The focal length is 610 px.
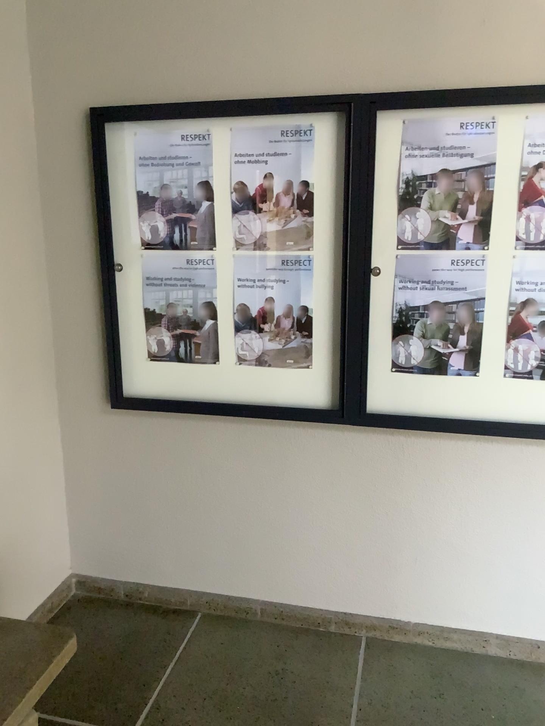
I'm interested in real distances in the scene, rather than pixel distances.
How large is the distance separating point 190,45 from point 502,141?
110 cm

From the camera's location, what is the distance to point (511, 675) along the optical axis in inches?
86.0

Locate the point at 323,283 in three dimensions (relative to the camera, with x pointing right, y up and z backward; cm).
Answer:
(19, 25, -217)

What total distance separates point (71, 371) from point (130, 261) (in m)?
0.55

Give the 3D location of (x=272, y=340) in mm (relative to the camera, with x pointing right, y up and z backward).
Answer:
(4, 55, -2258)

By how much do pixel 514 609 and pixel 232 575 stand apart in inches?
43.0

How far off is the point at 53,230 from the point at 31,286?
0.82ft

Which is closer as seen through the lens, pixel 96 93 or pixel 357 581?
pixel 96 93

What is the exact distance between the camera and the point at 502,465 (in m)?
2.17

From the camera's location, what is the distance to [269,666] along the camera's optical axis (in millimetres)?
2217

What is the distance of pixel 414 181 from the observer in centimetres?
201

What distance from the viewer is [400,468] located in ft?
7.40

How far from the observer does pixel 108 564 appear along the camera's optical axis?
2648mm

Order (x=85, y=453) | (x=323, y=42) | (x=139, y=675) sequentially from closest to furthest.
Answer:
1. (x=323, y=42)
2. (x=139, y=675)
3. (x=85, y=453)

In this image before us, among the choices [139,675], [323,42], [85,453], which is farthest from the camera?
[85,453]

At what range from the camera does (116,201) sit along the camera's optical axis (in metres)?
2.24

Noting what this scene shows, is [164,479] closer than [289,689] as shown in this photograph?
No

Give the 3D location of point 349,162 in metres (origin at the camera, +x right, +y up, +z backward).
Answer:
(0.26, 0.64, -2.03)

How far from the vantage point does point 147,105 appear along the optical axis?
2.17m

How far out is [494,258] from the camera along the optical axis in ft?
6.60

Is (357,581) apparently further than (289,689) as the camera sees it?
Yes

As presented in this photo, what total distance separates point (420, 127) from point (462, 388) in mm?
891

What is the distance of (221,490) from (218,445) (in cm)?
19
